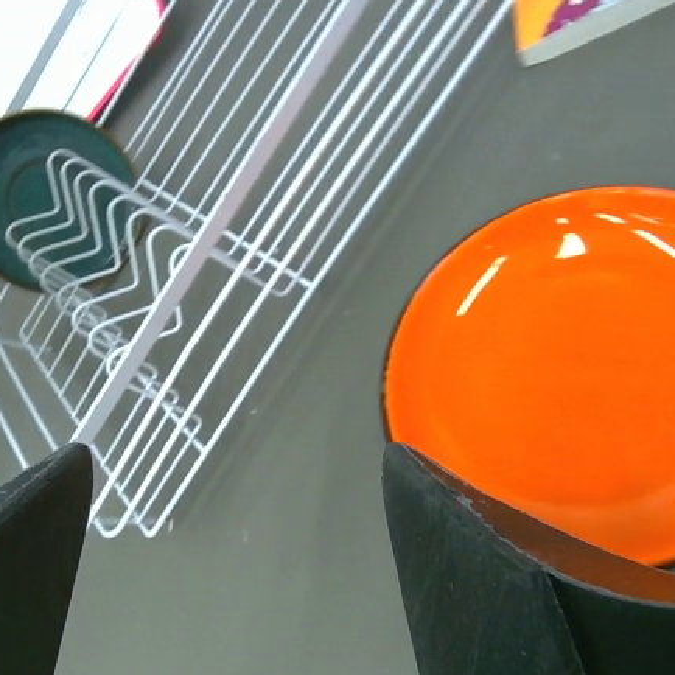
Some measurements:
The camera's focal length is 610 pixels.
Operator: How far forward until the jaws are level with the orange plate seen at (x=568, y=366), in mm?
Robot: About 76 mm
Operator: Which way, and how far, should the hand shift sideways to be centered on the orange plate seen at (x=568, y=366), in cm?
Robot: Right 13.0 cm
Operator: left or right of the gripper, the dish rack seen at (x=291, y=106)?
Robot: Right
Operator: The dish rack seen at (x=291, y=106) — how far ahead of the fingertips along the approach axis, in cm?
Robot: About 15.9 cm
